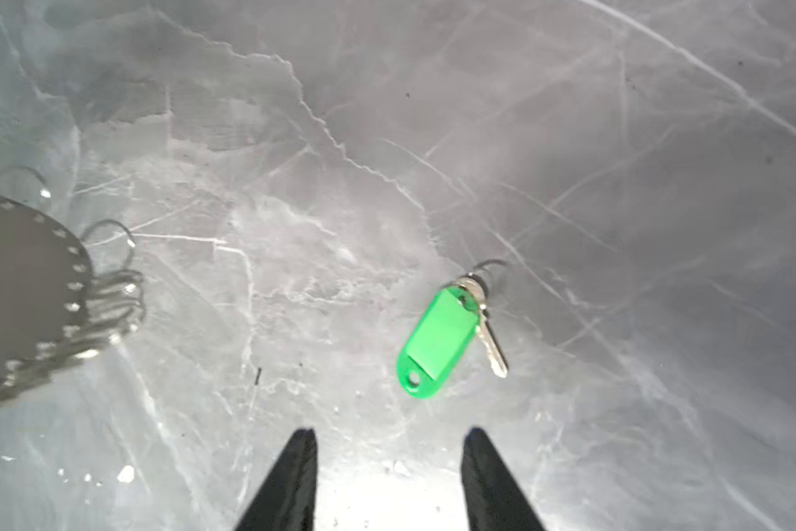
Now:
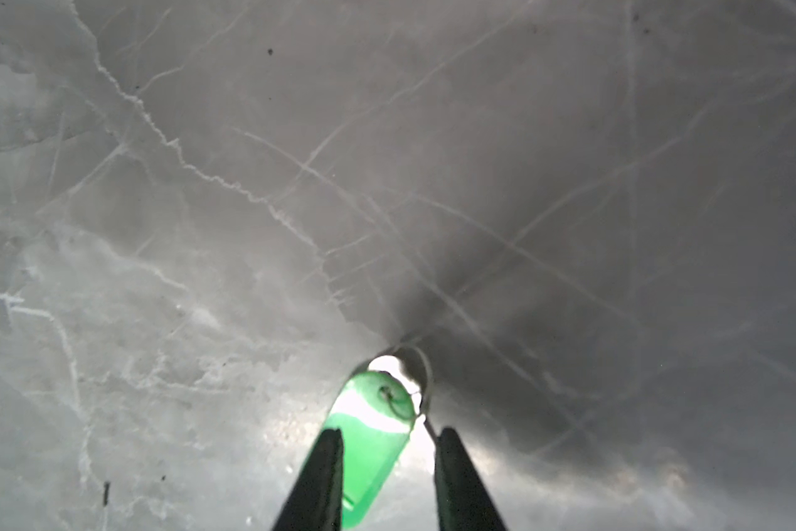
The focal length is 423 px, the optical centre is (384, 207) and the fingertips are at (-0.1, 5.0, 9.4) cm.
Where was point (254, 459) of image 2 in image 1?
[366, 351]
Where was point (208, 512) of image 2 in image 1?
[329, 390]
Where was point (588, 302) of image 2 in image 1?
[597, 245]
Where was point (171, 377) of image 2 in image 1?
[317, 293]
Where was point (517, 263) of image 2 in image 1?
[552, 220]
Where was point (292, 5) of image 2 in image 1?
[423, 70]
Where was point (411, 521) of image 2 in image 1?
[472, 397]
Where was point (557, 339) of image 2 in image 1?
[576, 269]
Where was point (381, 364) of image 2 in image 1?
[460, 282]
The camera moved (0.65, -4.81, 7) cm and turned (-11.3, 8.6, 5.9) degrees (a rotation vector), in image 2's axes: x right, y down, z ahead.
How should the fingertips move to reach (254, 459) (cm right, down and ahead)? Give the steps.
In image 1: (366, 351)
Lens distortion: small
Without the rotation = (366, 351) rotated by (11.3, -8.6, -5.9) degrees = (314, 268)
Parallax in y = 268 - 459 = -191 px
Pixels from centre = 268 - 207 = 61 px
Depth = (focal length · move down - pixels from centre · move ahead) / parallax = (423 · (-4.81) - 61 · 7) / (-191) = (-2034.63 - 427) / (-191) = -2461.63 / (-191) = 12.9 cm
Right of the camera ≈ -4.0 cm
Down from the camera ≈ 7.3 cm
Offset = (right, down, depth) - fingertips = (-4.0, 7.3, 12.9) - (-0.1, 5.0, 9.4) = (-3.9, 2.3, 3.5) cm
If I closed now, would that point be between the fingertips? no
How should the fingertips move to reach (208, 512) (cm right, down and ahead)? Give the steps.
In image 1: (329, 390)
Lens distortion: small
Without the rotation = (329, 390) rotated by (11.3, -8.6, -5.9) degrees = (283, 309)
Parallax in y = 309 - 512 = -203 px
Pixels from centre = 309 - 207 = 102 px
Depth = (focal length · move down - pixels from centre · move ahead) / parallax = (423 · (-4.81) - 102 · 7) / (-203) = (-2034.63 - 714) / (-203) = -2748.63 / (-203) = 13.5 cm
Right of the camera ≈ -5.7 cm
Down from the camera ≈ 9.2 cm
Offset = (right, down, depth) - fingertips = (-5.7, 9.2, 13.5) - (-0.1, 5.0, 9.4) = (-5.6, 4.2, 4.1) cm
If I closed now, would that point be between the fingertips? no
